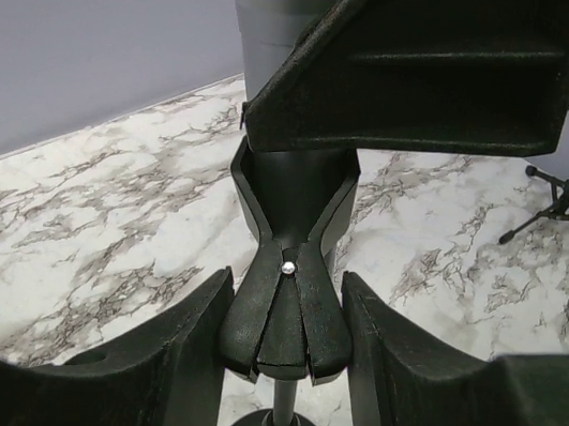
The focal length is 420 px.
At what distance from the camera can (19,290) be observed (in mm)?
462

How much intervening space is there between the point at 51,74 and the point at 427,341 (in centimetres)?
66.5

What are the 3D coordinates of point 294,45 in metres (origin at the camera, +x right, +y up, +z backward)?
(0.003, 0.046, -0.116)

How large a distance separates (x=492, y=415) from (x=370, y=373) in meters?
0.05

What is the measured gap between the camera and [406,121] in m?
0.11

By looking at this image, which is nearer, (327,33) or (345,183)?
(327,33)

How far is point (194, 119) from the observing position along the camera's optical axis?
27.82 inches

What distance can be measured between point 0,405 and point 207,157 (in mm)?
612

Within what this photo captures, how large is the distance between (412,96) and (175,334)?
0.268 ft

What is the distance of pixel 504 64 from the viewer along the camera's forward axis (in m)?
0.09

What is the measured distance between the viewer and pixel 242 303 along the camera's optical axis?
118mm

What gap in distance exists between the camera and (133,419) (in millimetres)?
66

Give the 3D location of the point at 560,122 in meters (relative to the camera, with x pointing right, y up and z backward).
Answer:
(0.066, 0.022, -0.097)

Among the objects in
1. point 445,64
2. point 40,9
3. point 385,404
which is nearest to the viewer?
point 385,404

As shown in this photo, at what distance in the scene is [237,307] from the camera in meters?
0.12

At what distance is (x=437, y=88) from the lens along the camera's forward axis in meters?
0.11

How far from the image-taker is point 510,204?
0.62 metres

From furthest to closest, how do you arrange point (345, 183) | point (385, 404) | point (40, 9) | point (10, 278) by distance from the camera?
point (40, 9)
point (10, 278)
point (345, 183)
point (385, 404)

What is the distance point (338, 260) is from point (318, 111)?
42.1cm

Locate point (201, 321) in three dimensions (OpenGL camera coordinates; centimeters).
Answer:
(-2.1, -2.7, -10.5)

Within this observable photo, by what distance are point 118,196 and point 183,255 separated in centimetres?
13.7

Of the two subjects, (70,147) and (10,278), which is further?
(70,147)
